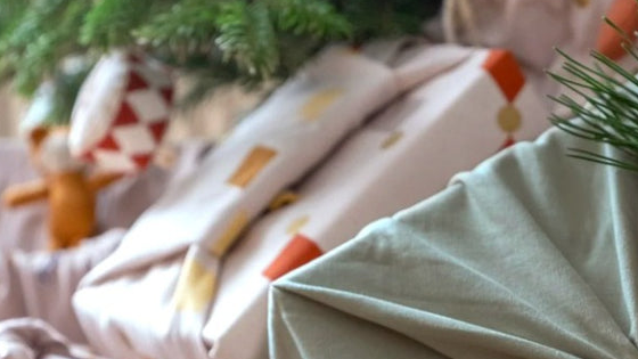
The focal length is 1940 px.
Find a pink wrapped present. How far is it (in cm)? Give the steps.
Position in the image: (296, 202)
Opposite edges: (100, 352), (505, 51)
Span in the image = √((505 − 100)² + (352 − 51)²) = 505 px
Physical span ≈ 29.0 cm
Depth = focal length × physical span / span in the image = 1940 × 29.0 / 505 = 111.4 cm
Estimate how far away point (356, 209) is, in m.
1.081
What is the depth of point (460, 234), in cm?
97.0
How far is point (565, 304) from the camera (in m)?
0.931
